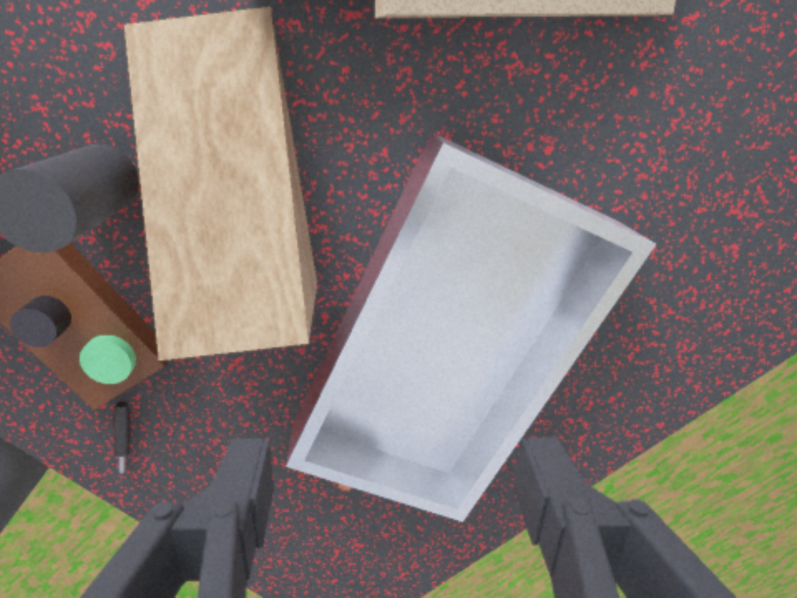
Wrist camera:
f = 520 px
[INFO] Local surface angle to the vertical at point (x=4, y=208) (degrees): 90 degrees
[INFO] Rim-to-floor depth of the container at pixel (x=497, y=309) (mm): 33 millimeters
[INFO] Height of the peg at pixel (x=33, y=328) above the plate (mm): 17 millimeters
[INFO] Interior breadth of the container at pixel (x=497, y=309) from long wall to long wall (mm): 107 millimeters
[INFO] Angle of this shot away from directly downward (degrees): 25 degrees
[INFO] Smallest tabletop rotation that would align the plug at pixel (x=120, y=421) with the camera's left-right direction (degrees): 78 degrees
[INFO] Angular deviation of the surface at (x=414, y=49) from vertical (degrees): 90 degrees
